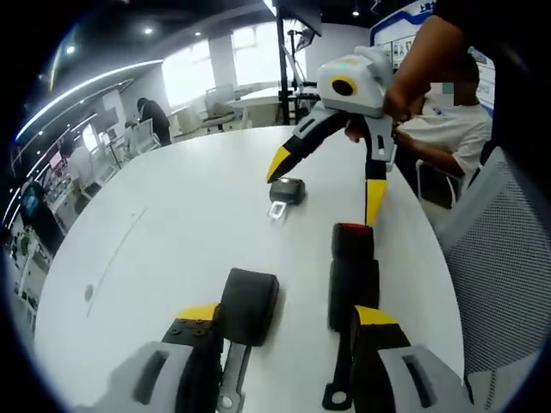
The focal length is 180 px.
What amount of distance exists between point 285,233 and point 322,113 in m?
0.17

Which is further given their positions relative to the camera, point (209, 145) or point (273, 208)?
point (209, 145)

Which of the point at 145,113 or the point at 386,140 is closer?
the point at 386,140

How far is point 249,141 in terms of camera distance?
0.53 m

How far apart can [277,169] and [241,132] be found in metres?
0.52

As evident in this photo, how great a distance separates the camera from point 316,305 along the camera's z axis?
0.569 ft

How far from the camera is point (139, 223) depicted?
296 millimetres

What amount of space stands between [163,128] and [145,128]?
1.224ft

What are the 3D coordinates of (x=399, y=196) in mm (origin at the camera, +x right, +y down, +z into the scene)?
(213, -48, 283)

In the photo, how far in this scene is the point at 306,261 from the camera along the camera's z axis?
0.699ft

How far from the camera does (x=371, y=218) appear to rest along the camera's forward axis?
184 mm

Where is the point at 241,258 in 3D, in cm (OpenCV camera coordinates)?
(-5.2, 4.5, 22.3)

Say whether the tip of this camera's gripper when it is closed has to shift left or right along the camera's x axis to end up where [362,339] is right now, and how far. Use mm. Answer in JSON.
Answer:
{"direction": "right", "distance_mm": 34}

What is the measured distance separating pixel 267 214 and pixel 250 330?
0.17 m

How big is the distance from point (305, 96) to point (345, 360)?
0.90 meters

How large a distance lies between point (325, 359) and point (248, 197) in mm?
268

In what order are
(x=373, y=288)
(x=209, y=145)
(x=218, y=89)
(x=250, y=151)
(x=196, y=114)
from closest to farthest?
1. (x=373, y=288)
2. (x=250, y=151)
3. (x=209, y=145)
4. (x=218, y=89)
5. (x=196, y=114)

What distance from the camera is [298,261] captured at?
21.3 cm

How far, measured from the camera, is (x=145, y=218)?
30.5 cm

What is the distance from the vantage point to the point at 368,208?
0.18 m

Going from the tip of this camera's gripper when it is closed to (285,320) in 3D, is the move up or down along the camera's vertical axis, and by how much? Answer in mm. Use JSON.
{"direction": "down", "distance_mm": 39}

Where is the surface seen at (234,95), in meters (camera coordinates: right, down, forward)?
(-0.803, -2.116, 2.419)

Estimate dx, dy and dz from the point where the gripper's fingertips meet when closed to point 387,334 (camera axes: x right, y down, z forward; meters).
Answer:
(0.048, -0.004, -0.049)

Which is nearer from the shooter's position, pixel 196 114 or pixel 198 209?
pixel 198 209

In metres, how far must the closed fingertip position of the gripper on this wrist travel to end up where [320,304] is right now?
0.07

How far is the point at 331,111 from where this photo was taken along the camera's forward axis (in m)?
0.20

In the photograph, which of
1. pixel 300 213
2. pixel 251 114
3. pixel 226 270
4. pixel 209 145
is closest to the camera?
pixel 226 270
